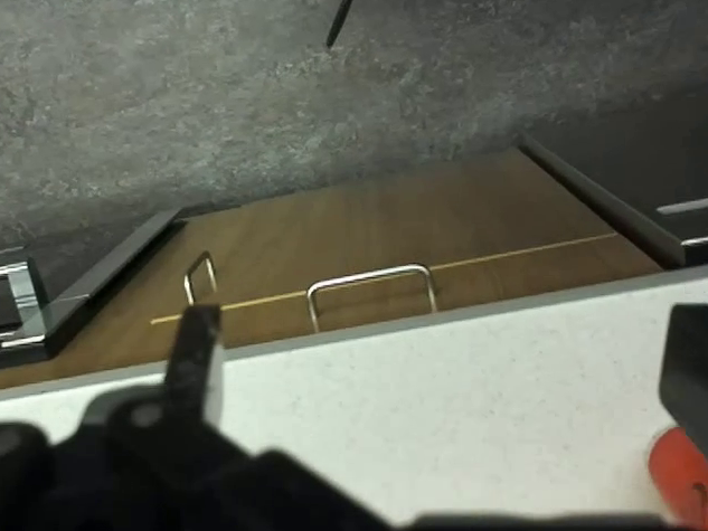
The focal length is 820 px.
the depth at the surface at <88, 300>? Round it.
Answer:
86 cm
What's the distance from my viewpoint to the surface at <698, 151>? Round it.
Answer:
91 cm
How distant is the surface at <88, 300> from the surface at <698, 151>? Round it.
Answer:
67 cm
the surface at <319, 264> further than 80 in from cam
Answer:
no
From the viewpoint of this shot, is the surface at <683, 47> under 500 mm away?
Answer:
no
